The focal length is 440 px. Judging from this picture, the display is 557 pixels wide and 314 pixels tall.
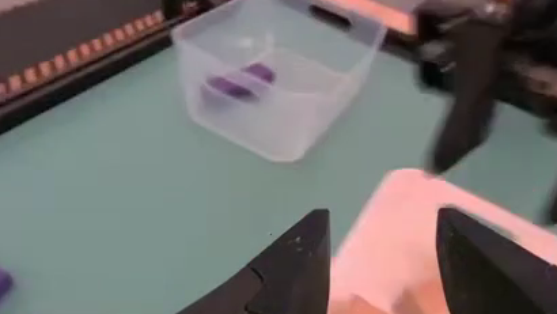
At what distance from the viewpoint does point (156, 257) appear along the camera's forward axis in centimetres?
31.7

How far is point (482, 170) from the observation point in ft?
1.368

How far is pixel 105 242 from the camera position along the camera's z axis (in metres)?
0.322

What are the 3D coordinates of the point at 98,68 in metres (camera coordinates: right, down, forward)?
(-0.167, -0.083, 0.441)

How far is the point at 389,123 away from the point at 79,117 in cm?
29.2

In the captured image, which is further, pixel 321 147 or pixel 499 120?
pixel 499 120

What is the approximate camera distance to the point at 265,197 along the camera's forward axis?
0.366m

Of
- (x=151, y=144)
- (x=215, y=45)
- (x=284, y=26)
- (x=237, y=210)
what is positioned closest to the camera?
(x=237, y=210)

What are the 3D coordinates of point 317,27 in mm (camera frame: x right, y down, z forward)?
(48, -155, 527)

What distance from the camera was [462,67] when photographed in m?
0.198

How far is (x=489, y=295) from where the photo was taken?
7.0 cm

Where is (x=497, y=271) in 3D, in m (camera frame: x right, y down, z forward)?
(0.036, 0.019, 0.067)

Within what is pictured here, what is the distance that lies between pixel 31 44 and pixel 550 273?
224.7 centimetres

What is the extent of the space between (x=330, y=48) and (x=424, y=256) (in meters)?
0.288

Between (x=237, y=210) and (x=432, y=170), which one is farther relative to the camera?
(x=237, y=210)

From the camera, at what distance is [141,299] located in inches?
11.58

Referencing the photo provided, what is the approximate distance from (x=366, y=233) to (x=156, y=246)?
0.152 m

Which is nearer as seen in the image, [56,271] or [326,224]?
[326,224]

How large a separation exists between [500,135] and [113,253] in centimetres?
39.7

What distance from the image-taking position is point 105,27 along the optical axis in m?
2.145

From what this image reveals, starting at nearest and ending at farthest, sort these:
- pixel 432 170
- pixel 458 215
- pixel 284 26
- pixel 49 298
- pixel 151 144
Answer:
pixel 458 215, pixel 432 170, pixel 49 298, pixel 151 144, pixel 284 26

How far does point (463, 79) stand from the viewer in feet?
0.636

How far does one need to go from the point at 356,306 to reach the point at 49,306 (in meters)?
0.188
